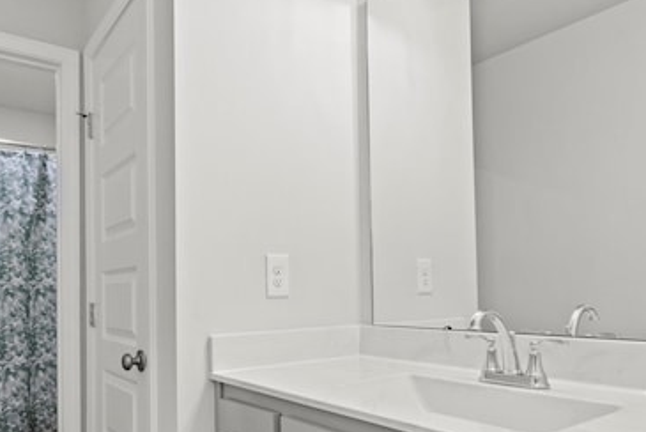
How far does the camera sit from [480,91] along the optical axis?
155cm

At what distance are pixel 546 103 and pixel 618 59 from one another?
0.57 feet

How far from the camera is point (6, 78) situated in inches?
117

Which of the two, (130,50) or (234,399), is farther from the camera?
(130,50)

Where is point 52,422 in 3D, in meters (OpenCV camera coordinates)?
(-1.59, 1.21, 2.98)

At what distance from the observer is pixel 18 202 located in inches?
122

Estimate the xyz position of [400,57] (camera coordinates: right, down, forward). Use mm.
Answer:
(232, -478, 1791)

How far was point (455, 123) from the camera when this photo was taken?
5.28 feet

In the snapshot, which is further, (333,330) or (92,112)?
(92,112)

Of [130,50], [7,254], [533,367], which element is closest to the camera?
[533,367]

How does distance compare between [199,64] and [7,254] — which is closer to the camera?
[199,64]

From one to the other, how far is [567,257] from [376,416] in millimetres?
637

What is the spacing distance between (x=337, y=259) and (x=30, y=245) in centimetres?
222

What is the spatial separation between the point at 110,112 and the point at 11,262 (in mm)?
1586

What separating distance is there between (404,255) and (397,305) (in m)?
0.15

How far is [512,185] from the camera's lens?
143cm

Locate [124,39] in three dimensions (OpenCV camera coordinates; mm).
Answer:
(-669, -583, 1870)

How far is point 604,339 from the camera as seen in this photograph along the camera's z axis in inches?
47.8

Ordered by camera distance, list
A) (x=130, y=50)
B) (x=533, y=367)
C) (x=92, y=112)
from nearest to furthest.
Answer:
1. (x=533, y=367)
2. (x=130, y=50)
3. (x=92, y=112)

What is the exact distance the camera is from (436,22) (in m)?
1.70

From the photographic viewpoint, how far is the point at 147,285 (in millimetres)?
1574

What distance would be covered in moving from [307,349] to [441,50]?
95cm

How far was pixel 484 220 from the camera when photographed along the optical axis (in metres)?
1.48
